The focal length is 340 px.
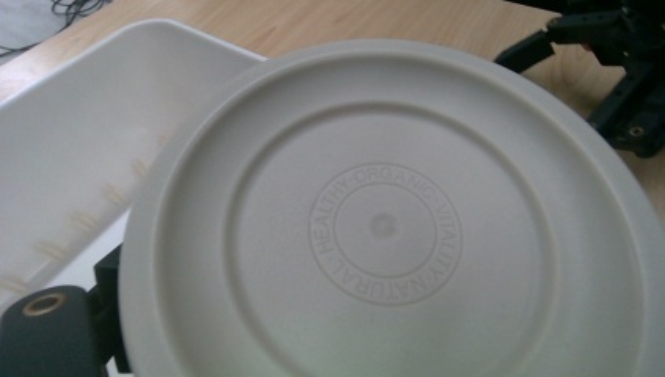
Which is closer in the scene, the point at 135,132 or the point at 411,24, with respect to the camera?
the point at 135,132

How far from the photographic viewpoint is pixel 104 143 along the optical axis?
0.216 meters

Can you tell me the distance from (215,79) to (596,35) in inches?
9.92

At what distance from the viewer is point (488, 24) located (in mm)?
341

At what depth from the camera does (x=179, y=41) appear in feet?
0.680

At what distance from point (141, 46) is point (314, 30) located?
0.627 ft

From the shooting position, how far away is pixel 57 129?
0.191 m

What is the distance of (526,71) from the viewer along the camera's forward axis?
299 mm

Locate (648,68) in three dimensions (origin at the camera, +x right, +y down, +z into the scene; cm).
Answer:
(17.6, -6.7, 18.9)

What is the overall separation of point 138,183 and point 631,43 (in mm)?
335

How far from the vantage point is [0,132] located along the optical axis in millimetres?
172

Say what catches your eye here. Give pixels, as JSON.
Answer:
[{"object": "round pale plate", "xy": [385, 228]}]

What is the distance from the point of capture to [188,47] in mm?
208

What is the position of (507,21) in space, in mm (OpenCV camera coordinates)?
(177, -170, 342)

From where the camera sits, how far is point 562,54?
0.306 metres

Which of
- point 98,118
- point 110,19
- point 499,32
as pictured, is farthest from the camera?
point 110,19

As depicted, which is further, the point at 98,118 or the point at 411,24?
the point at 411,24

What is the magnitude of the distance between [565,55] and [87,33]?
0.494 meters
